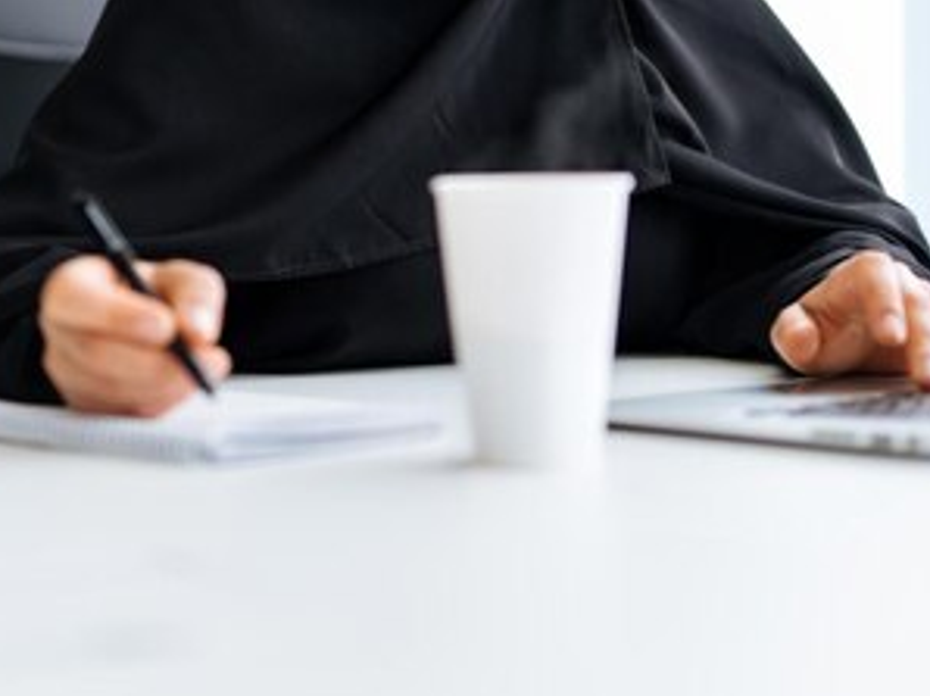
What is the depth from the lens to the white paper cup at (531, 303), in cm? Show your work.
Edge pixels: (531, 173), (531, 470)
Physical span across the line of sight ≈ 12.0 cm
Span in the image = 470 - 173 = 297 px
Focal length ≈ 2450 px
Depth = focal length * physical span / span in the image = 2450 * 12.0 / 297 = 99.0 cm
